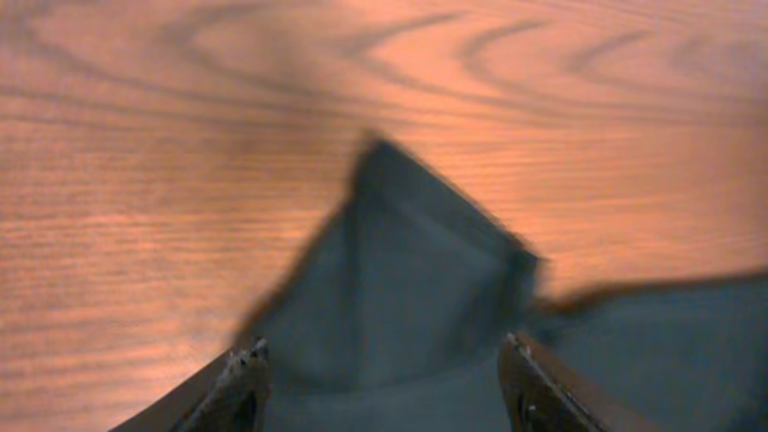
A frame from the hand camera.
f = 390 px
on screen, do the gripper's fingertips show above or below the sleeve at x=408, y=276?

In the image, the gripper's fingertips are below the sleeve at x=408, y=276.

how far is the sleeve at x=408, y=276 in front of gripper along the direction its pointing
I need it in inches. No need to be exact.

5in or so.

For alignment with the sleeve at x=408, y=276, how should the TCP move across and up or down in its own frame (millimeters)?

Move the gripper 14mm to the right and 71mm down.

